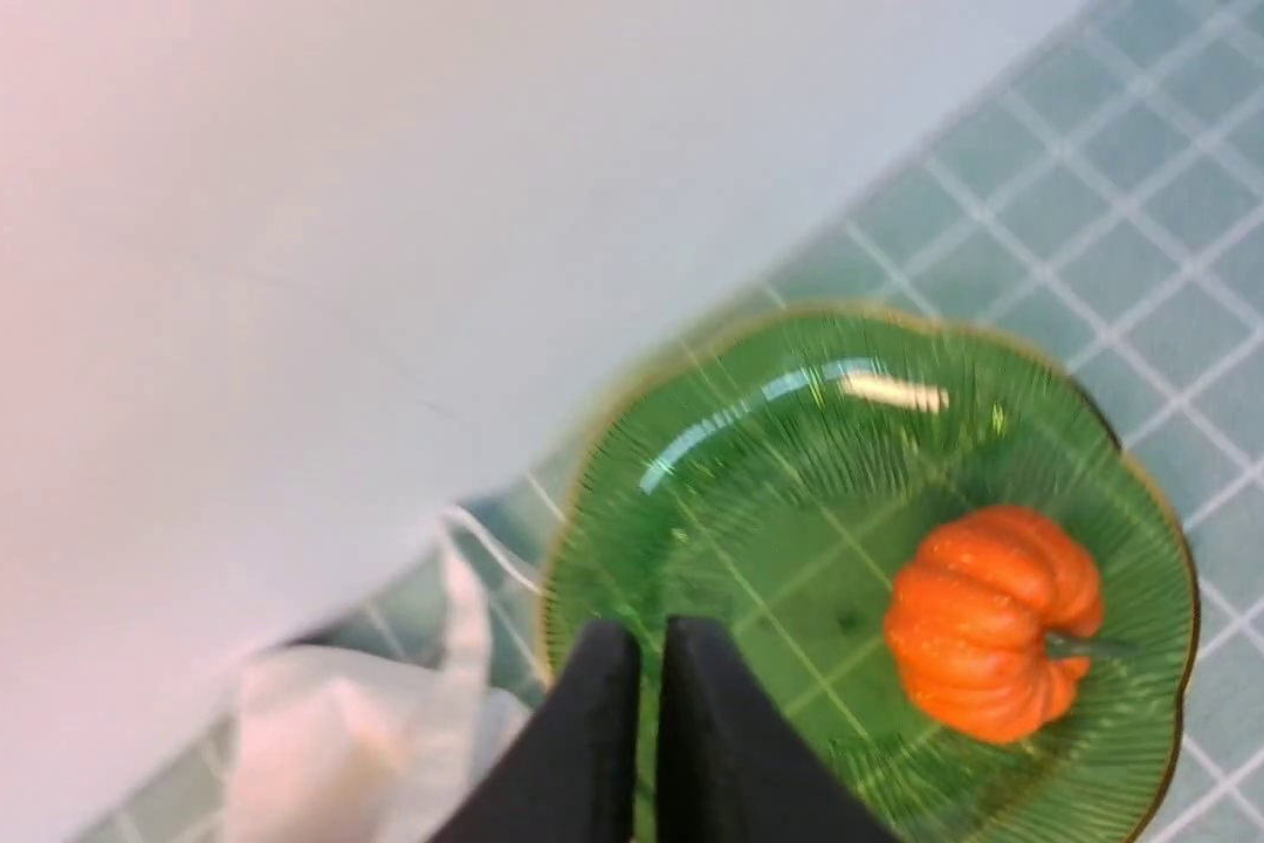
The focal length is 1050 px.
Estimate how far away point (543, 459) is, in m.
0.498
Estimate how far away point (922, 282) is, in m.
0.501
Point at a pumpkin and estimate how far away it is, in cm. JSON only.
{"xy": [998, 610], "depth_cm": 37.9}
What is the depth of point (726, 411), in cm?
47.5
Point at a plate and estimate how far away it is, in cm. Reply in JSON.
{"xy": [858, 423], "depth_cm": 47.6}
